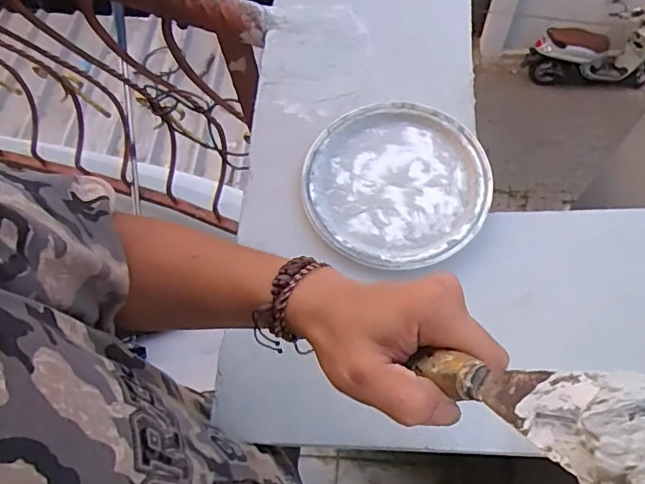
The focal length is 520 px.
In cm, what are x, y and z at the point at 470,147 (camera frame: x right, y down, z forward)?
(14.5, -9.2, 50.2)

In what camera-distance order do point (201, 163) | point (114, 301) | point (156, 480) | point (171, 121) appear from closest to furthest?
point (156, 480)
point (114, 301)
point (171, 121)
point (201, 163)

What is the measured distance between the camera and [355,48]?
1.881ft

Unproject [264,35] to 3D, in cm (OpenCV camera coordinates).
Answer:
(-6.4, -23.3, 59.5)

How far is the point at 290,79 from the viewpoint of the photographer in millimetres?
559

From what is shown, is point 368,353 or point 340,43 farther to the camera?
point 340,43

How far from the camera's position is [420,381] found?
0.231 m

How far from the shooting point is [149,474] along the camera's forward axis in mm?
247

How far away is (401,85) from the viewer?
1.853 ft

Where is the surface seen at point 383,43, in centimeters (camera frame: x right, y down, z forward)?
(7.1, -22.8, 59.7)

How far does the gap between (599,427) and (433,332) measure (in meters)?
0.099

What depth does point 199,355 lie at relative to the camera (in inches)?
47.50

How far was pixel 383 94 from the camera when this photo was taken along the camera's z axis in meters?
0.550

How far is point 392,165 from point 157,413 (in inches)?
12.59

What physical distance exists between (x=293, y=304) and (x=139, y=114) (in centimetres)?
272.7

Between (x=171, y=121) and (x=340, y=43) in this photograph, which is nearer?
(x=340, y=43)

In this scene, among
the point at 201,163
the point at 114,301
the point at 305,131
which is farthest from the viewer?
the point at 201,163

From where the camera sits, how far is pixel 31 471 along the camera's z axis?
202mm

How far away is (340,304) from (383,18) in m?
0.445

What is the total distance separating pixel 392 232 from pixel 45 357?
309 millimetres

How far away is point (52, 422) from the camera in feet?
0.719

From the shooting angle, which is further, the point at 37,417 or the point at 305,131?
the point at 305,131

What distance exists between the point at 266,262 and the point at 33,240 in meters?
0.129
